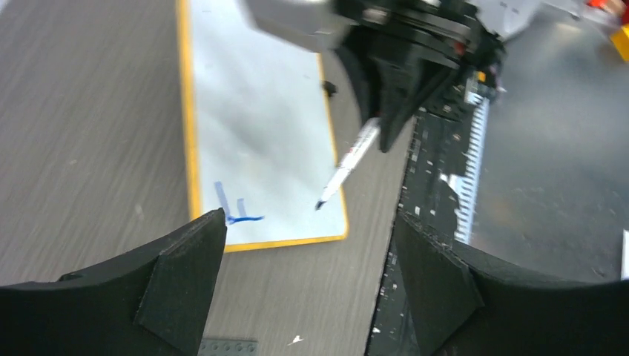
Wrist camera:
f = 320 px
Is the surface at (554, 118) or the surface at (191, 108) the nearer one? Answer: the surface at (191, 108)
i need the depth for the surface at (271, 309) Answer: 45.9 centimeters
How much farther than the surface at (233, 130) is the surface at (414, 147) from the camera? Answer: 23.5 centimeters
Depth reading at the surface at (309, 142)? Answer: 47.0 centimeters
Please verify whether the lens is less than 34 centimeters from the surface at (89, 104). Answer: no
